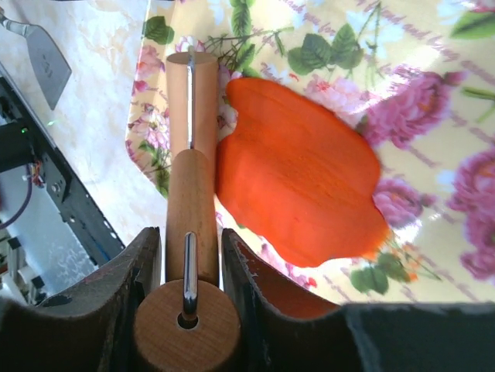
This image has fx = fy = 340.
Operator: What's the depth to the roller?
Robot: approx. 199 mm
Operator: open gripper how much for the dough?
Robot: approx. 107 mm
Operator: Could you figure out which of the dough and the floral mat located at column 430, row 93 is farther away?
Robot: the dough
